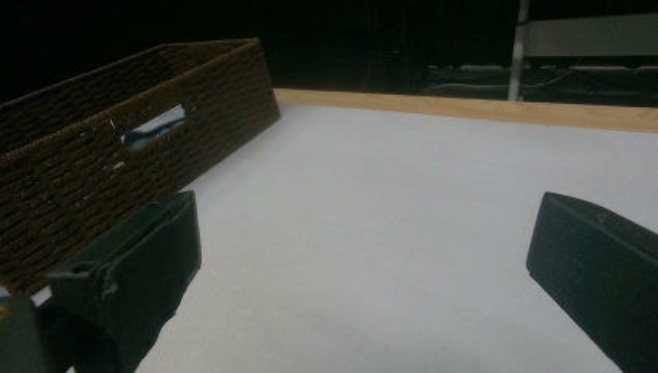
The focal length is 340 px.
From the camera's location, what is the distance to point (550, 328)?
199 millimetres

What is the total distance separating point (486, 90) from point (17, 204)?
195.4cm

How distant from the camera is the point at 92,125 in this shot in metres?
0.324

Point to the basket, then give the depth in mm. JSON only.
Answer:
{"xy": [117, 146], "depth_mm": 346}

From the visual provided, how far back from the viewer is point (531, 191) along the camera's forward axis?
29.2cm

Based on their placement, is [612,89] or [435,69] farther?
[435,69]

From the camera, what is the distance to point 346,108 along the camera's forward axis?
507 millimetres

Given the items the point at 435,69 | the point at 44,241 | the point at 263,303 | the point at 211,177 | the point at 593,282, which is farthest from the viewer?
the point at 435,69

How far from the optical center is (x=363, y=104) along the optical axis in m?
0.557

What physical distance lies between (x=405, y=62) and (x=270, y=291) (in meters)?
1.600

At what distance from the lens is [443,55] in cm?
202.8

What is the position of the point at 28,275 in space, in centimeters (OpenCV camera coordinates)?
(-27.6, 8.2, 30.8)

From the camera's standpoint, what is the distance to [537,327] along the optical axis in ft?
0.663

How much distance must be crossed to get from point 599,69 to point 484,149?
1.918 meters

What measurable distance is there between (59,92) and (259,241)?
1.410 feet

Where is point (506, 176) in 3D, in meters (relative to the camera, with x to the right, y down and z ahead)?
(0.168, -0.010, 0.315)

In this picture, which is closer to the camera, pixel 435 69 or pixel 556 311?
pixel 556 311

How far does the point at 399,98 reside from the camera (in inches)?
21.53
